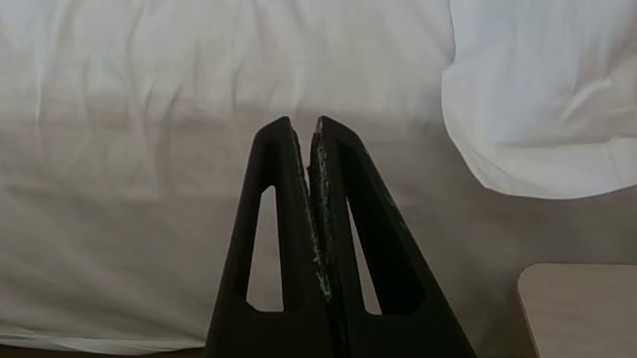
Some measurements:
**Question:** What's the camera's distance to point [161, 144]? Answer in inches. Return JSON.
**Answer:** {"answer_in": 12.9}

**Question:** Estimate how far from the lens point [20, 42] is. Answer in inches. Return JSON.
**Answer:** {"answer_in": 12.8}

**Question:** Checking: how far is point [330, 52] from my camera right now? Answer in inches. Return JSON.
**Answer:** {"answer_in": 13.1}

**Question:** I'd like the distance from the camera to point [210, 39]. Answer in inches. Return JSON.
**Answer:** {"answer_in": 12.9}

